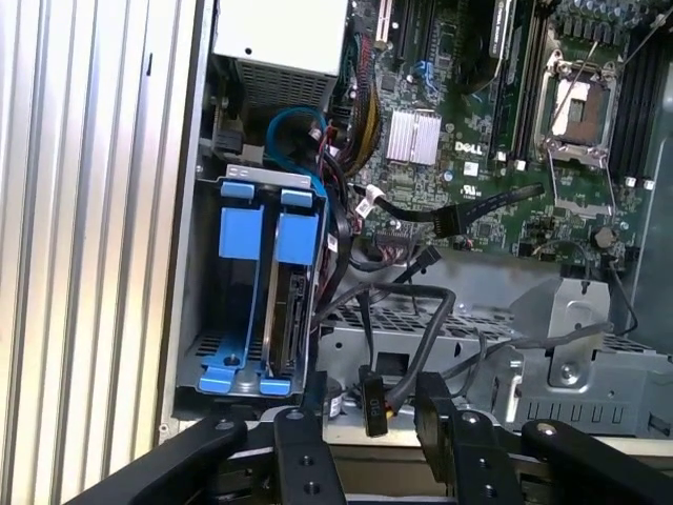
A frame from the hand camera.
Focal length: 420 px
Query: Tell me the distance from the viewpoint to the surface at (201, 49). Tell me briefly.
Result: Around 19.2 centimetres.
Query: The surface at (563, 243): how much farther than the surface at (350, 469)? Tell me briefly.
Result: That's about 17.0 centimetres.
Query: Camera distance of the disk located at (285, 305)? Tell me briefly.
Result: I'd say 22.9 centimetres.
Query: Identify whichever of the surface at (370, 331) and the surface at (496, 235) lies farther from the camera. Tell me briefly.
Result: The surface at (496, 235) is the farther one.
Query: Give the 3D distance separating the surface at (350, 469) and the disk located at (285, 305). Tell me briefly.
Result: I get 9.6 centimetres.
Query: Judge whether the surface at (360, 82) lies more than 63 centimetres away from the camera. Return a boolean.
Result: False
